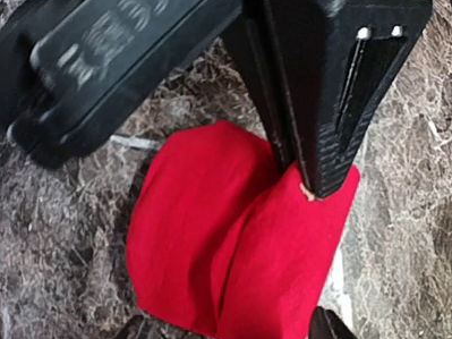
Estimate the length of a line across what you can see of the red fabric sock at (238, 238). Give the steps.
Real size: about 7.1 cm
Endpoints: (138, 204), (329, 269)
Size in the image = sqrt((329 - 138)^2 + (269 - 204)^2) = 202 px
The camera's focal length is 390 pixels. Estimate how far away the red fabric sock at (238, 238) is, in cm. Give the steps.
Depth = focal length * real size / size in the image = 390 * 7.1 / 202 = 13.7 cm
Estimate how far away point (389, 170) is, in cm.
16.8
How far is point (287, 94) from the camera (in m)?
0.11
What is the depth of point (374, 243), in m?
0.16
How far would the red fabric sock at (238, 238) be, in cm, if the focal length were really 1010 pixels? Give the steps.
Depth = focal length * real size / size in the image = 1010 * 7.1 / 202 = 35.5 cm
